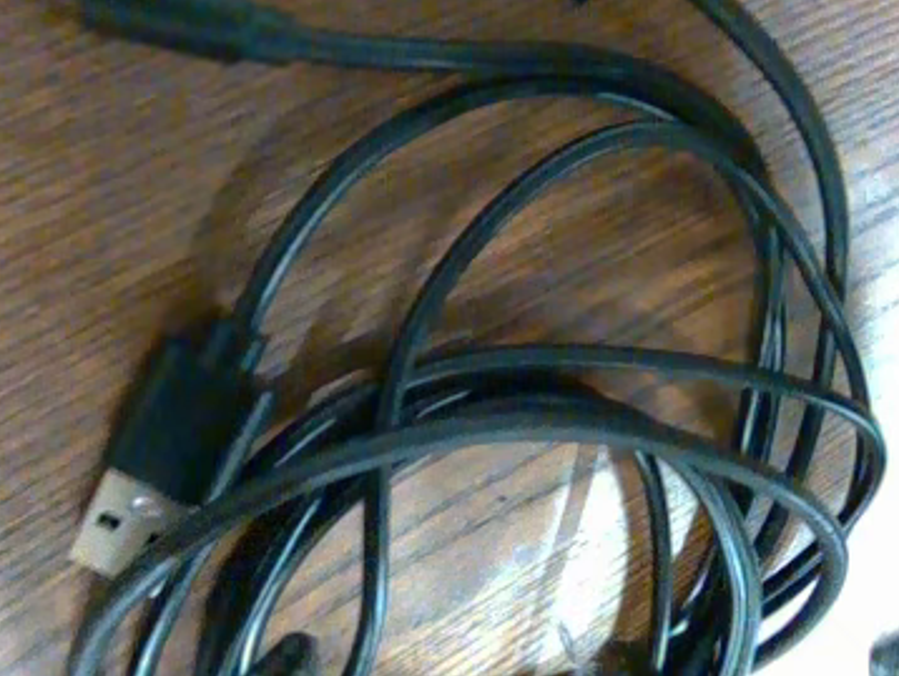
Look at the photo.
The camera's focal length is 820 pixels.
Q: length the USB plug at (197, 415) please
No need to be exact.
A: Approximately 37 mm.
